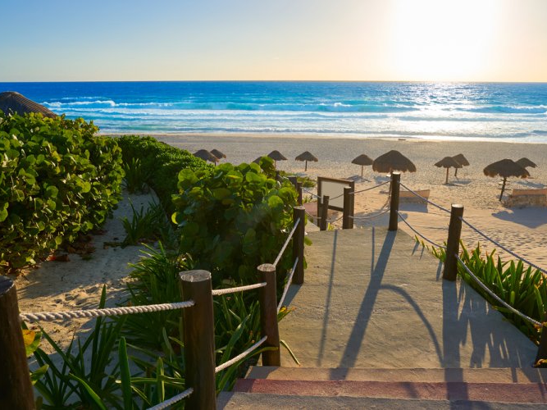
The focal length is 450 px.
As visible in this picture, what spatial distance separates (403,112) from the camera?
65.2 metres

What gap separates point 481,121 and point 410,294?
56.2 metres

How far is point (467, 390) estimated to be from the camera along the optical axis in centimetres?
306

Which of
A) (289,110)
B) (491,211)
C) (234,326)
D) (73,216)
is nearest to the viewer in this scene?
(234,326)

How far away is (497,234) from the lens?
1377cm

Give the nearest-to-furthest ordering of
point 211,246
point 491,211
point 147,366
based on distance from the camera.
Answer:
point 147,366 → point 211,246 → point 491,211

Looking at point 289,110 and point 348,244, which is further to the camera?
point 289,110

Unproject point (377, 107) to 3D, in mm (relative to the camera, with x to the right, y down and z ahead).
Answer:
(16233, -15138, 69869)

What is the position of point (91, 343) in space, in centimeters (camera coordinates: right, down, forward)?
(-177, 135, 444)

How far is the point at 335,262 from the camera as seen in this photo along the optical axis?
20.9 ft

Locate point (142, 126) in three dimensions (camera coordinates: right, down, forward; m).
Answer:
(-14.28, -8.53, 49.49)

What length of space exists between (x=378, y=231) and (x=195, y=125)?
45326 mm

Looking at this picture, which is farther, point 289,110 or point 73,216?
point 289,110

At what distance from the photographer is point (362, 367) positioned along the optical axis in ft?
12.5

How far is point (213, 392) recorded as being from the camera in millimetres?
2395

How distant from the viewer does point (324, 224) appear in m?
10.6

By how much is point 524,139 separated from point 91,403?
148 feet

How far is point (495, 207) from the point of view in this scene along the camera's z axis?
58.1 feet

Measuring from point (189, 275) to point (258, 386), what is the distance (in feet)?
4.00

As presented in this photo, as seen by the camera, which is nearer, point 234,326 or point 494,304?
point 234,326

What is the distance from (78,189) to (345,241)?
409 centimetres

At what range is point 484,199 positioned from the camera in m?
19.0

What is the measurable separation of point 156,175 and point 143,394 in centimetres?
719
